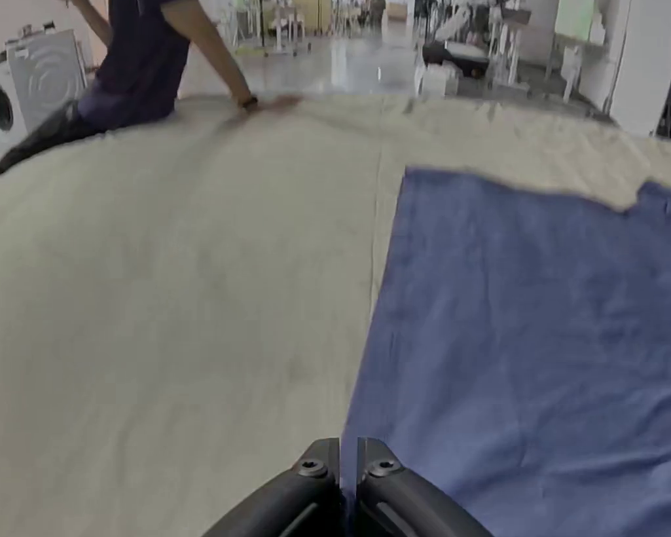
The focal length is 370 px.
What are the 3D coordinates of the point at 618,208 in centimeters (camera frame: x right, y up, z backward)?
(48.7, 10.8, -51.8)

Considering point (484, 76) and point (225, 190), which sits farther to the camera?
point (484, 76)

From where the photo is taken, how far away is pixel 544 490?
0.658 ft

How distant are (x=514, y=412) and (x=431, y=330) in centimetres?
10.4

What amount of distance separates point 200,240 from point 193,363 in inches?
7.51

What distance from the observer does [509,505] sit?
0.646 ft

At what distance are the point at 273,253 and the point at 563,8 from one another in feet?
15.223

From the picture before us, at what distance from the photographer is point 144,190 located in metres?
0.566

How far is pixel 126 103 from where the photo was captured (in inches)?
29.33

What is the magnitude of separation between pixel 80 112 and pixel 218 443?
909 millimetres

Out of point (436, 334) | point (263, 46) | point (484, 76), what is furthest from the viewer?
point (263, 46)

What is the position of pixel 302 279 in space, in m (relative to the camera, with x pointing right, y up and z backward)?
(-0.035, -0.011, -0.386)

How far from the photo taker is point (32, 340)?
1.027 feet

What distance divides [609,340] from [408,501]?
360mm

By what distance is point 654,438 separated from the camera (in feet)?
0.709

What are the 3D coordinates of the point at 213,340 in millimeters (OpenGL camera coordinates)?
(-111, -65, -322)

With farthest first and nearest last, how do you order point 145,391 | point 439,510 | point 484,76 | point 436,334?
point 484,76 > point 436,334 > point 145,391 > point 439,510

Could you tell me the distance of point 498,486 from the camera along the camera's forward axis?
20.5cm

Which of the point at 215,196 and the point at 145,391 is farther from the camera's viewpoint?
the point at 215,196

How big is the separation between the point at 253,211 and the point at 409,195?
21.9cm

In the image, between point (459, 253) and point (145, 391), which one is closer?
point (145, 391)

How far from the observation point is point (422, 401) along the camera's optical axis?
271 mm

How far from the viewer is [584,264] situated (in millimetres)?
404
